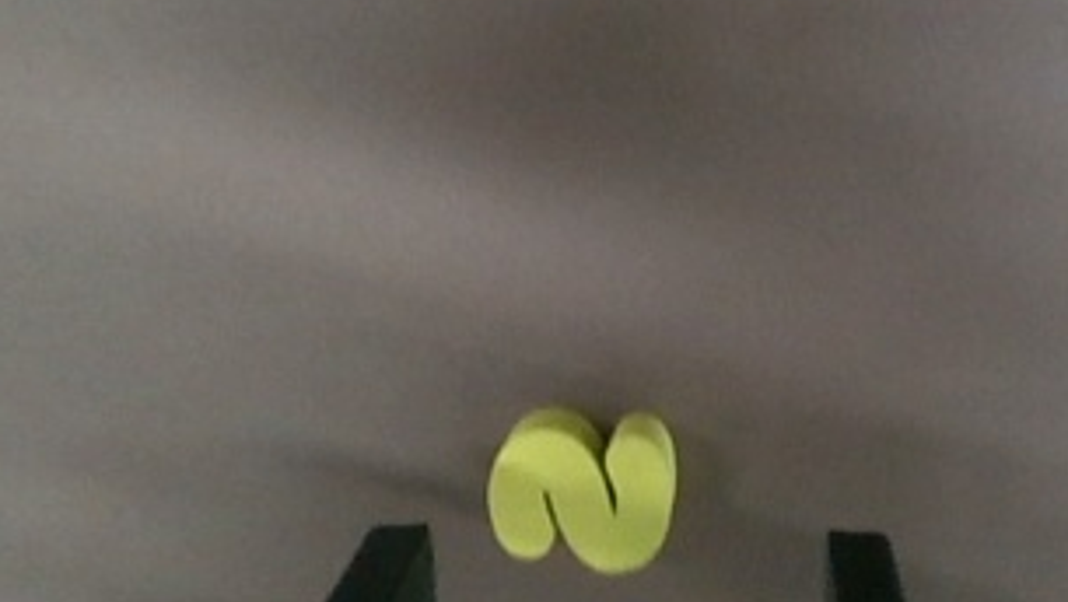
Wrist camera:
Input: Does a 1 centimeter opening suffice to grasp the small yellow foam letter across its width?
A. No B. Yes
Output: A.
